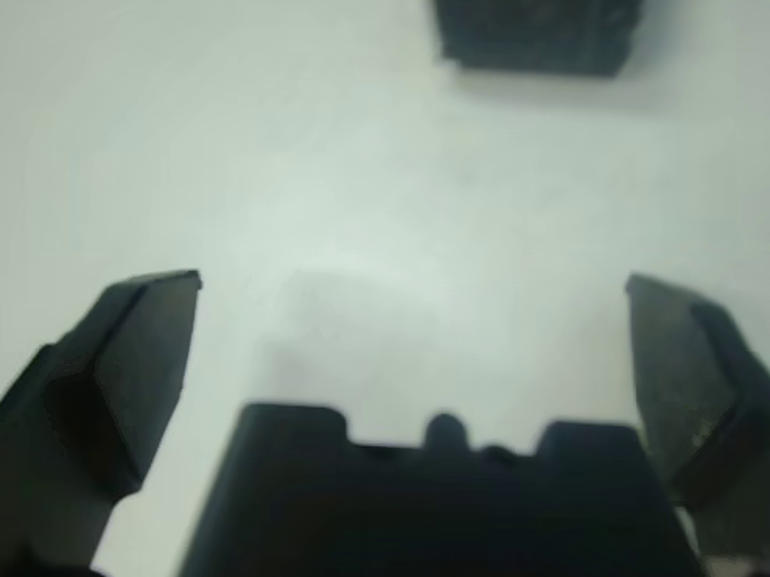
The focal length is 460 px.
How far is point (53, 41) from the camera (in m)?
0.193
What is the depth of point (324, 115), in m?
0.152
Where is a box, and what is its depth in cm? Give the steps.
Position in the image: (539, 6)
Opposite edges: (434, 15), (640, 15)
Span in the image = 640 - 434 = 206 px
Real span ≈ 5.5 cm
Depth = focal length × real span / span in the image = 460 × 5.5 / 206 = 12.3 cm
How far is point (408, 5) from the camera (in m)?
0.154
